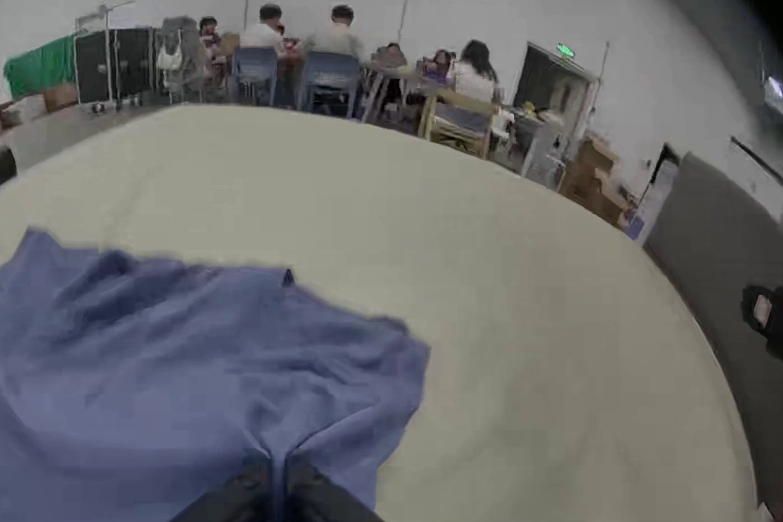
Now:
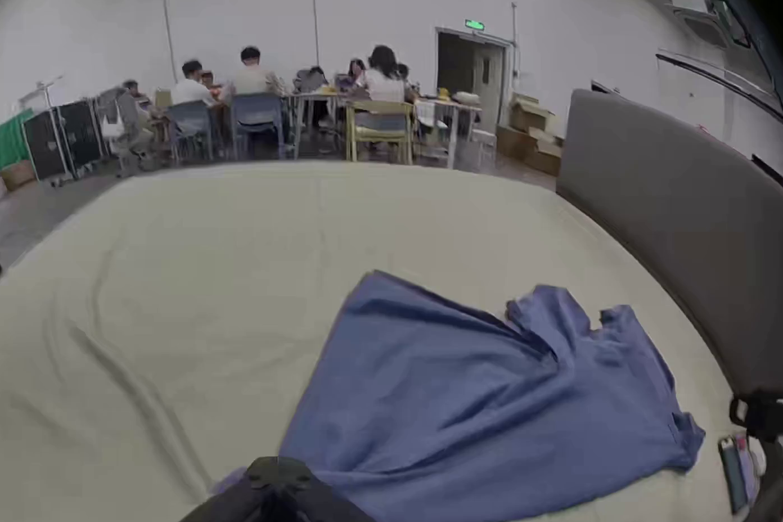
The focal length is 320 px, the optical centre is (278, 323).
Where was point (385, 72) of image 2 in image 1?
[477, 68]
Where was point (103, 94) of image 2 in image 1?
[166, 22]
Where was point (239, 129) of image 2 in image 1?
[307, 87]
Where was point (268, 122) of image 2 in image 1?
[340, 88]
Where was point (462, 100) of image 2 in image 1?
[547, 120]
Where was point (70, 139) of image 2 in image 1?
[121, 65]
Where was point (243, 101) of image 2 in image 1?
[319, 59]
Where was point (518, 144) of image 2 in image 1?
[581, 181]
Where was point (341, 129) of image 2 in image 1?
[412, 116]
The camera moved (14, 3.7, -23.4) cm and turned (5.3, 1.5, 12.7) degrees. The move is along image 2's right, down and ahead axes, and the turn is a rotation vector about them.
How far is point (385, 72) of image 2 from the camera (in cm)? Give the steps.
Match in image 1: (477, 68)
Lens distortion: too large to triangulate
Depth ≈ 203.3 cm
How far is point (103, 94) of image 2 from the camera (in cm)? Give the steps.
Match in image 1: (166, 22)
Lens distortion: too large to triangulate
Depth ≈ 250.9 cm
